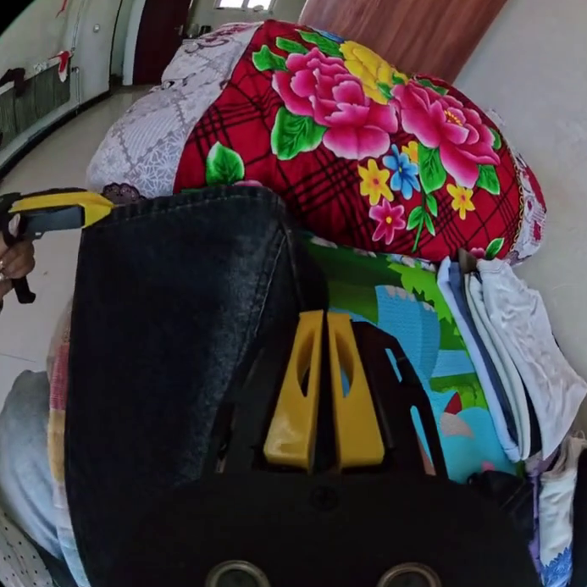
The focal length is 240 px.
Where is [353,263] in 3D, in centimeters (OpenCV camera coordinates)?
(11.1, -5.6, 43.0)

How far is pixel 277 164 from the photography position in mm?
337

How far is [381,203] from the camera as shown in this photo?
15.58 inches

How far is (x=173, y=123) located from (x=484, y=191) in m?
0.644

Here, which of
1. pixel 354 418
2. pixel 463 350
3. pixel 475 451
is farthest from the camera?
pixel 463 350

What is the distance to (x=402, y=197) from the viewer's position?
40.3cm

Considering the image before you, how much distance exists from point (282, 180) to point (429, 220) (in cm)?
30.5

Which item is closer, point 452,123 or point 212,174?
point 212,174

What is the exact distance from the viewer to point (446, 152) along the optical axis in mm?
415

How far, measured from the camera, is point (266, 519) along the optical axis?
37 mm

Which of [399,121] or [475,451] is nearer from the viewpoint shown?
[475,451]

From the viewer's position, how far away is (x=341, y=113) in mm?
367

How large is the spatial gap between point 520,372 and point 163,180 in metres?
0.673

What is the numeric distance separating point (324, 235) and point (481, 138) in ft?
1.719

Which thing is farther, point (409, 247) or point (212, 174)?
point (409, 247)

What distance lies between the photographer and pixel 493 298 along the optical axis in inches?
14.05

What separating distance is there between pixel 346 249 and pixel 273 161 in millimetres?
210

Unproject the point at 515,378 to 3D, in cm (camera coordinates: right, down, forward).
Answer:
(38.8, 14.3, 28.0)

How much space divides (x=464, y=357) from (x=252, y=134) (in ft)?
1.808

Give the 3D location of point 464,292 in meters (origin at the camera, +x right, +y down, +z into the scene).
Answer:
(0.354, -0.008, 0.411)

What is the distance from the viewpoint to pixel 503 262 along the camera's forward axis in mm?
405

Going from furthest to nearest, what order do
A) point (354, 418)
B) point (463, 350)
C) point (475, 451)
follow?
point (463, 350)
point (475, 451)
point (354, 418)

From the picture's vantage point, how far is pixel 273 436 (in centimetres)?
6.1
